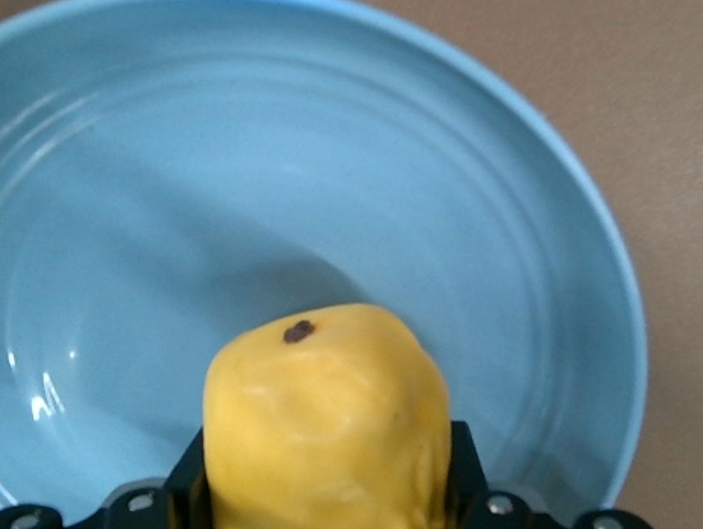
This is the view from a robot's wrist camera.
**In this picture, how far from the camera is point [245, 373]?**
12.4 cm.

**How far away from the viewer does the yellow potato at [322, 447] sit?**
11.9 cm.

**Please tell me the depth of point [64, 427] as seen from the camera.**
16.9 cm.

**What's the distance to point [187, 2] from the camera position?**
11.5 cm.

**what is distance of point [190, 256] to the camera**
15.1 cm.

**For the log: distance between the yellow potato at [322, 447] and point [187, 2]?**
9.2 cm.

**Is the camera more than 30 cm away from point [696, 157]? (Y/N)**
N.

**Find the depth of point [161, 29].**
12.2 cm.

